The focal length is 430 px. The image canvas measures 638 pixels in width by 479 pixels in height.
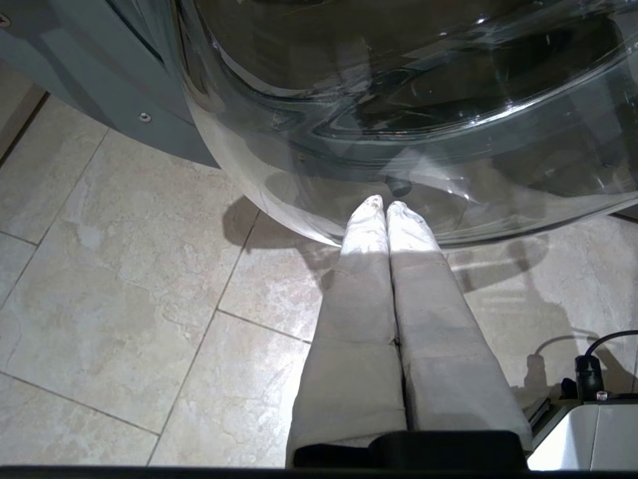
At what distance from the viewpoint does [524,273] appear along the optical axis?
71.8cm

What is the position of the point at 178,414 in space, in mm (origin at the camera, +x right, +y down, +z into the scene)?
(-217, 271, 676)

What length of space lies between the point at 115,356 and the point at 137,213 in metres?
0.241

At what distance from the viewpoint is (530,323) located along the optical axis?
691mm

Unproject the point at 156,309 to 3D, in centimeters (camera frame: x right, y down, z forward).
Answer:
(-26.7, 11.4, 72.4)

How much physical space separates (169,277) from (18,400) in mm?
292

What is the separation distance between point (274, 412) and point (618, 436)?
1.501 feet

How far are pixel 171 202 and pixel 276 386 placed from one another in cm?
36.6

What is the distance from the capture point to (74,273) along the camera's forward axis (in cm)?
74.5

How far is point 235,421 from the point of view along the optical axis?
66.9 cm

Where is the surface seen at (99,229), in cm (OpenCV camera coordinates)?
(-37.9, -1.7, 76.6)

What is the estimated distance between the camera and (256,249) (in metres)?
0.748

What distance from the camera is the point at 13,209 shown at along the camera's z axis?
780 millimetres

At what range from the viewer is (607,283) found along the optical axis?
0.705m

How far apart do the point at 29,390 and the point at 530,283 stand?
83.0 centimetres

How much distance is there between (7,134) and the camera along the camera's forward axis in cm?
79.6

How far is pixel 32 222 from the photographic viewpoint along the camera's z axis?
0.772 metres

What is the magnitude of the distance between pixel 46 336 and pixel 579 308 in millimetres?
876
